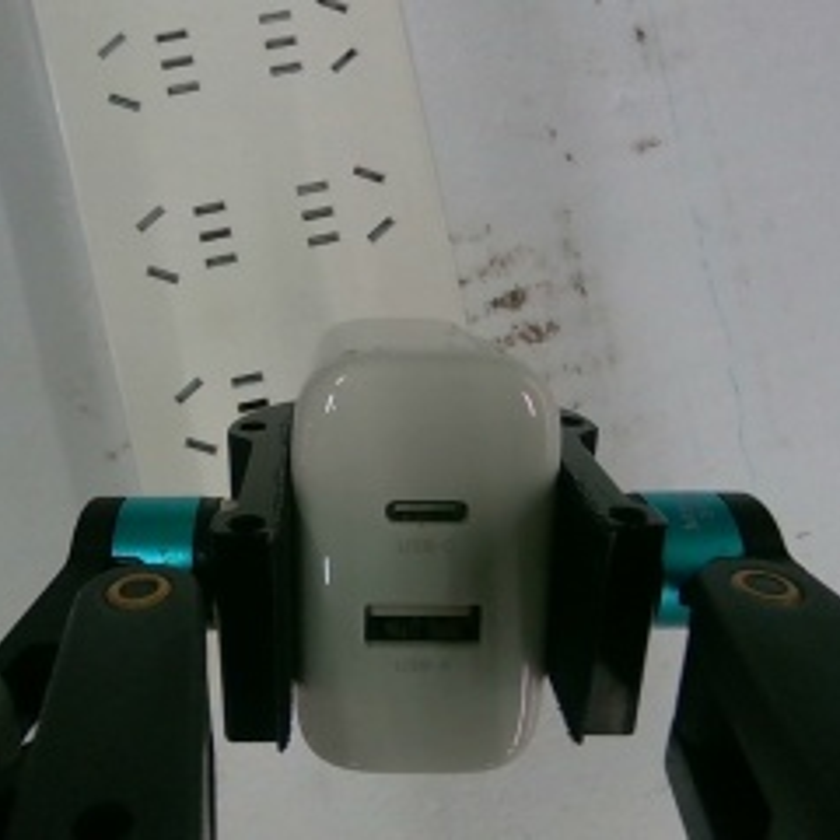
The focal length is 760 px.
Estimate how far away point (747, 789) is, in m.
0.063
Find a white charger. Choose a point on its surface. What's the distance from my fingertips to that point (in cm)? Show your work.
Where the fingertips would meet: pixel (384, 463), depth ≈ 11.2 cm
White charger: pixel (425, 561), depth ≈ 8.7 cm
Ahead = object depth - fingertip depth = 8.7 - 11.2 = -2.5 cm
Right of the fingertips ≈ 0.3 cm
Down from the fingertips ≈ 1.0 cm
Straight-line distance = √(ahead² + right² + down²) = √((-2.5)² + 0.3² + 1.0²) = 2.7 cm
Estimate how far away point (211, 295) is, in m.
0.182
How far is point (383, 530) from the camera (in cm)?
8.6
